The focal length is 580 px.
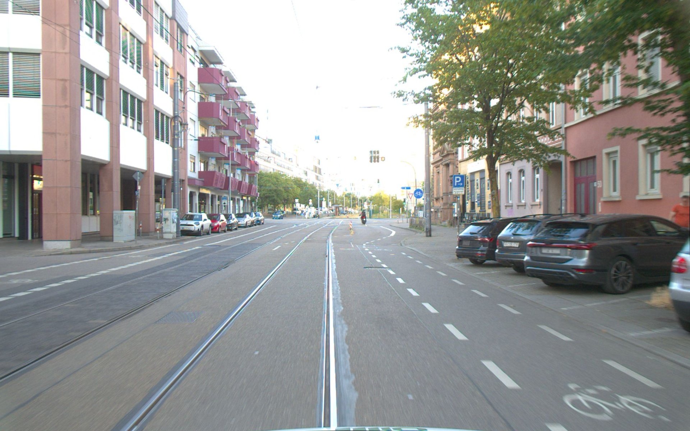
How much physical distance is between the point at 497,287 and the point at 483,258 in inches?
183

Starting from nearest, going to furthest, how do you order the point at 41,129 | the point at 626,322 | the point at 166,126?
the point at 626,322 < the point at 41,129 < the point at 166,126

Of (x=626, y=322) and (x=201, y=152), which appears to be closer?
(x=626, y=322)

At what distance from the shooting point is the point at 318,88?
19.9 m

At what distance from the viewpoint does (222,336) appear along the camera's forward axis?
7253 millimetres

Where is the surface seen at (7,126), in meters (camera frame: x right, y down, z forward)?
(-14.31, -3.39, 24.19)

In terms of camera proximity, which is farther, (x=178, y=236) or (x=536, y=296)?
(x=178, y=236)

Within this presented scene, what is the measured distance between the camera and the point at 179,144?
118 feet

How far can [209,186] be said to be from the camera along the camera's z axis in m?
50.2

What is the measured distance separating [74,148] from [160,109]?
1380cm

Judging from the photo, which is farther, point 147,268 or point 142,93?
point 142,93

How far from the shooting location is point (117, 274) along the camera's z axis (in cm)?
1467

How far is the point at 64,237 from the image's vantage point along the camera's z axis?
80.4 feet

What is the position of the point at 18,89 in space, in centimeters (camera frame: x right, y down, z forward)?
(-1403, -492, 2447)

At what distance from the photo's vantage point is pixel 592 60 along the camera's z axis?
997 cm

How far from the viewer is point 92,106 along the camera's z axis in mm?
28046

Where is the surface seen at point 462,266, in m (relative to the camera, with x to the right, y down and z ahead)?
(3.42, 1.58, 17.71)

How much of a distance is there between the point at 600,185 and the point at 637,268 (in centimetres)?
1228

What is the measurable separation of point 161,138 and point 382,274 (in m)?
28.9

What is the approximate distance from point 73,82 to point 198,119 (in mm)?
23856

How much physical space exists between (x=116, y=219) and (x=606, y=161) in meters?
22.7

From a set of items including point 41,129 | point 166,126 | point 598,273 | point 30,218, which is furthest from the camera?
point 166,126

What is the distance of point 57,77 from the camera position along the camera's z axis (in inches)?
940
